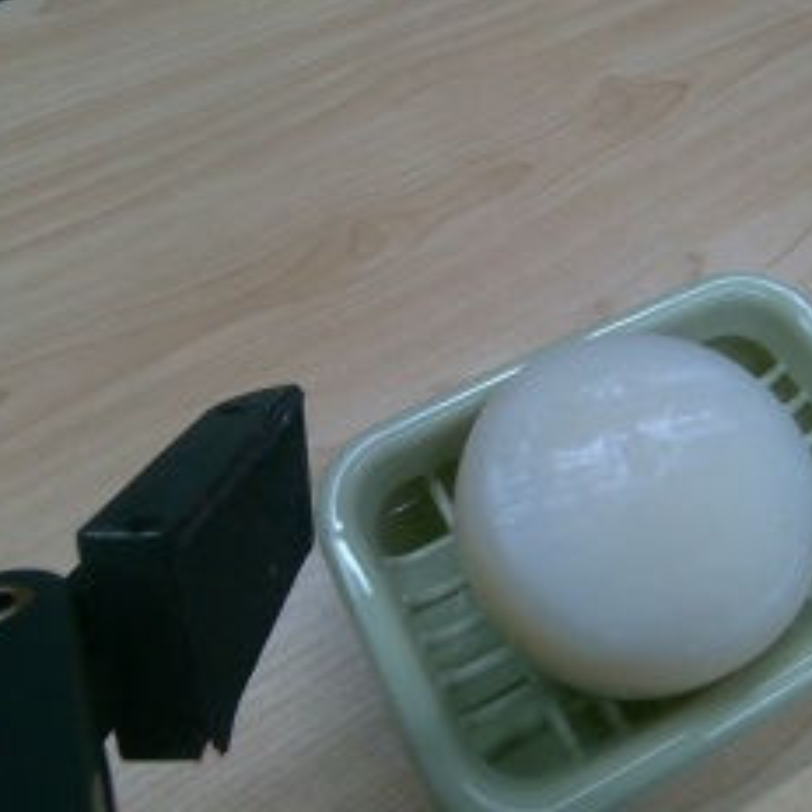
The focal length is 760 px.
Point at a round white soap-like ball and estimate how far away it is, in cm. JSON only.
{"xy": [642, 502], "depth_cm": 12.9}
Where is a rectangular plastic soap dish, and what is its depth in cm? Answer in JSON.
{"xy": [523, 743], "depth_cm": 14.0}
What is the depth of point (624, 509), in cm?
12.9
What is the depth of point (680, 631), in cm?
12.3
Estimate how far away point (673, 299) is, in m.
0.176
